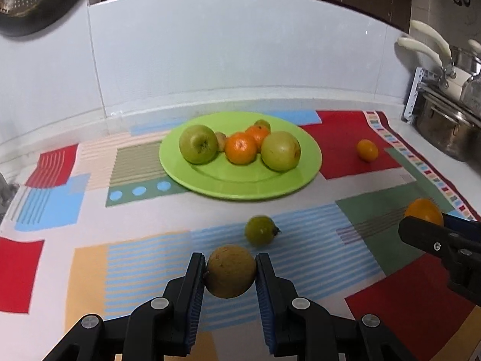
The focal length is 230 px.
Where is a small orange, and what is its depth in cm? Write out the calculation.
Position in the image: (239, 149)
Edges: (224, 148), (257, 148)
Size in pixels = 257 - 224 = 33 px
Actual size: about 4.0 cm
Depth = focal length * actual size / size in pixels = 230 * 4.0 / 33 = 27.9 cm
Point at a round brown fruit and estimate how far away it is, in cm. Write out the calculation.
Position in the image: (231, 265)
Edges: (223, 297), (238, 245)
Size in pixels = sqrt((238 - 223)^2 + (297 - 245)^2) = 54 px
Actual size: about 2.6 cm
Depth = focal length * actual size / size in pixels = 230 * 2.6 / 54 = 11.1 cm
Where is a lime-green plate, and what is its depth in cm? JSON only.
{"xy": [220, 179], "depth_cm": 27.6}
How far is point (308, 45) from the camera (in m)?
0.348
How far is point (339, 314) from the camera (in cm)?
16.0
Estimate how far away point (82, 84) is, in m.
0.298
